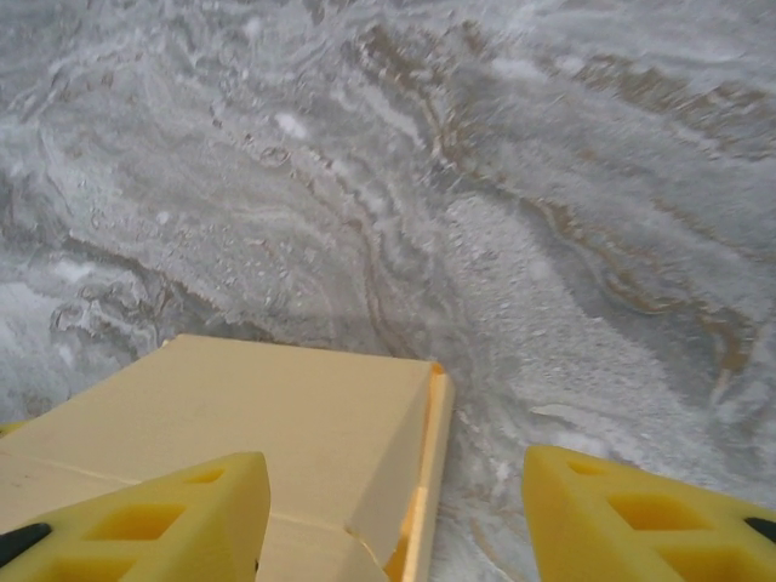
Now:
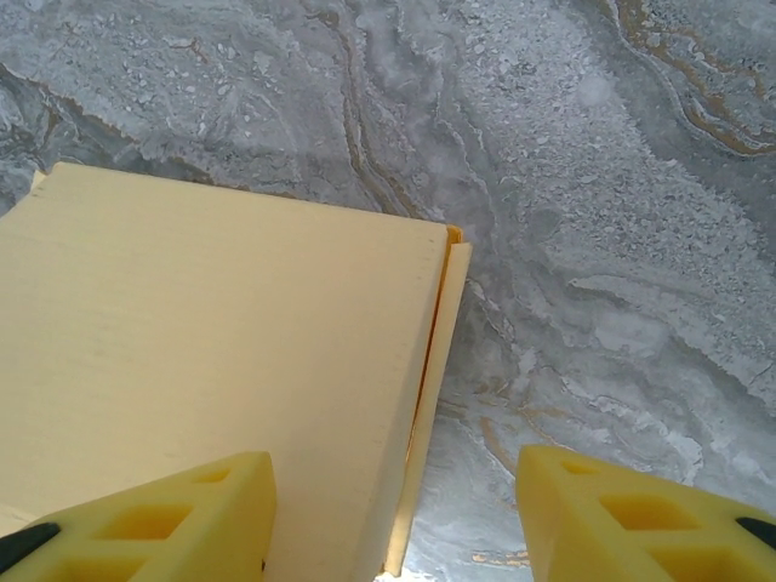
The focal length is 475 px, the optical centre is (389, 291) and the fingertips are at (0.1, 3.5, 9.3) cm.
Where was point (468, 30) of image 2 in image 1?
[450, 230]
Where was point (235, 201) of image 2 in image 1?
[285, 354]
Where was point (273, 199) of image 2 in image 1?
[312, 351]
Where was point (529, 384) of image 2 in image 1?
[504, 491]
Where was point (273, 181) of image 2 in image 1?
[316, 338]
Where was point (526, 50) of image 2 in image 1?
[490, 243]
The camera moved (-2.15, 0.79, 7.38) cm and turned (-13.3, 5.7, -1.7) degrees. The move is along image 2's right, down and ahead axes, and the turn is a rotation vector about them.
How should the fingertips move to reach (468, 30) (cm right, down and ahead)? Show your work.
Match in image 1: (450, 230)
Lens distortion: small
Corrected for the turn = (450, 230) rotated by (13.3, -5.7, 1.7) degrees = (408, 115)
Shift in y = 115 − 30 = 85 px
Pixels from centre = 115 − 291 = -176 px
Depth = (focal length × move down − pixels from centre × move ahead) ÷ shift = (475 × 0.79 − (-176) × 7.38) ÷ 85 = (375.25 − (-1298.88)) ÷ 85 = 1674.13 ÷ 85 = 19.7 cm
Right of the camera = (x − centre x) × depth ÷ focal length = (468 − 389) × 19.7 ÷ 475 = 3.3 cm
Down from the camera = (y − centre y) × depth ÷ focal length = (30 − 291) × 19.7 ÷ 475 = -10.8 cm
From the fingertips = (right, down, depth) − fingertips = (3.3, -10.8, 19.7) − (0.1, 3.5, 9.3) = (3.2, -14.3, 10.4) cm
If I closed now, would that point be between the fingertips? no
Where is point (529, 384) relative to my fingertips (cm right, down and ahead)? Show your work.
Match in image 1: (504, 491)
Lens distortion: small
Corrected for the turn = (504, 491) rotated by (13.3, -5.7, 1.7) degrees = (445, 371)
Shift in x = 445 − 529 = -84 px
Pixels from centre = 445 − 389 = 56 px
Depth = (focal length × move right − pixels from centre × move ahead) ÷ shift = (475 × (-2.15) − 56 × 7.38) ÷ (-84) = (-1021.25 − 413.28) ÷ (-84) = -1434.53 ÷ (-84) = 17.1 cm
Right of the camera = (x − centre x) × depth ÷ focal length = (529 − 389) × 17.1 ÷ 475 = 5.0 cm
Down from the camera = (y − centre y) × depth ÷ focal length = (384 − 291) × 17.1 ÷ 475 = 3.3 cm
From the fingertips = (right, down, depth) − fingertips = (5.0, 3.3, 17.1) − (0.1, 3.5, 9.3) = (4.9, -0.2, 7.8) cm
If I closed now, would that point be between the fingertips? no
